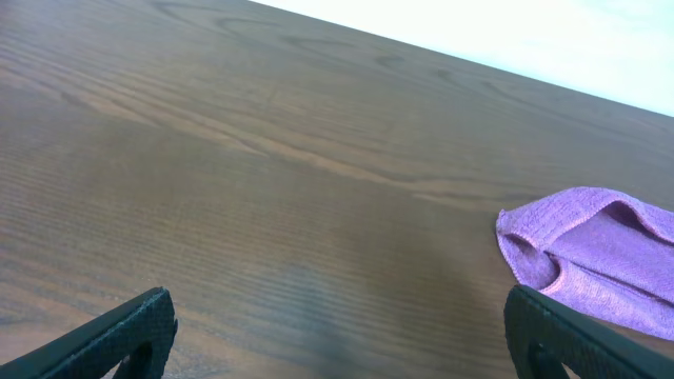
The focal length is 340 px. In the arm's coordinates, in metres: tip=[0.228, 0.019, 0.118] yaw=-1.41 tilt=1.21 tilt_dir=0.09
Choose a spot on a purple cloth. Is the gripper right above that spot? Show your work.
Purple cloth: pixel (586, 240)
Going straight down, the gripper lands: below the picture
Gap right in the picture ~ 0.228 m
Gap up in the picture ~ 0.124 m
Picture right, in the arm's axes = (cos(yaw), sin(yaw)) = (cos(-1.41), sin(-1.41)) = (0.160, -0.987)
Picture up, in the arm's axes = (-sin(yaw), cos(yaw)) = (0.987, 0.160)
Move = gap right * picture right + gap up * picture up = 0.228 * (0.160, -0.987) + 0.124 * (0.987, 0.160) = (0.159, -0.205) m
Goal = tip + move = (0.228, 0.019) + (0.159, -0.205) = (0.387, -0.186) m
Length of the move = sqrt(0.159**2 + (-0.205)**2) = 0.259 m
Lined up (within 0.02 m)? 0.259 >= 0.02, so no
